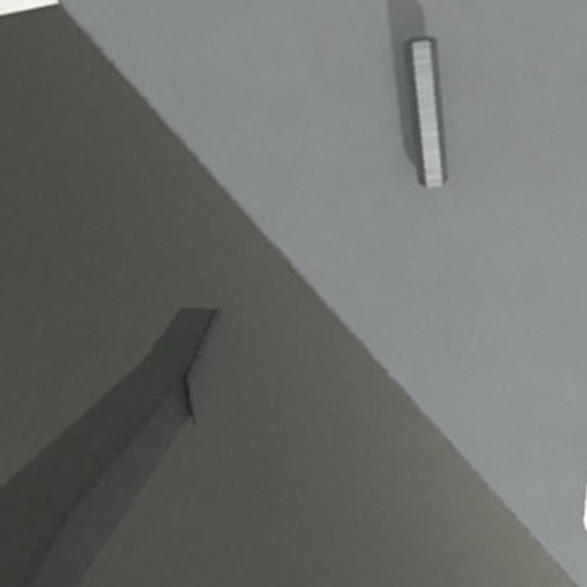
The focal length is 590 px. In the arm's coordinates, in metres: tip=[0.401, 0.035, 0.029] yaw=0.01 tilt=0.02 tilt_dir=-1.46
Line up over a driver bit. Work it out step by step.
Driver bit: pixel (426, 111)
Going straight down, the gripper lands at: (399, 191)
Offset right in the image ≈ 0.006 m
Offset up in the image ≈ 0.029 m
Image right, in the arm's axes = (cos(yaw), sin(yaw)) = (cos(0.01), sin(0.01)) = (1.000, 0.010)
Image up, in the arm's axes = (-sin(yaw), cos(yaw)) = (-0.010, 1.000)
Move = offset right · image right + offset up · image up = 0.006 · (1.000, 0.010) + 0.029 · (-0.010, 1.000) = (0.006, 0.029) m
Target = tip + move = (0.401, 0.035) + (0.006, 0.029) = (0.407, 0.064) m
Length of the move = √(0.006² + 0.029²) = 0.030 m
Lined up before moving (within 0.02 m)? 0.030 ≥ 0.02, so no
